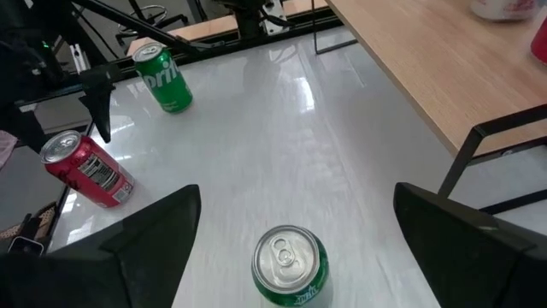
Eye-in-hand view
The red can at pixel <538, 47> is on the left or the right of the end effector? Easy: right.
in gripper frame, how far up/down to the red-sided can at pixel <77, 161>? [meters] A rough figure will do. It's 0.08 m down.
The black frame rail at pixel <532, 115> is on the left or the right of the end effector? Easy: right.
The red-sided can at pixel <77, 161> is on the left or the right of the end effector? Easy: left.
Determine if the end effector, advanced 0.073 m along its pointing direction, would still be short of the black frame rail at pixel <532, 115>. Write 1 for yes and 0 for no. 1
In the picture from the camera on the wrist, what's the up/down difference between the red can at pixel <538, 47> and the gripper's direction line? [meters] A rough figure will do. Around 0.06 m up, I think.
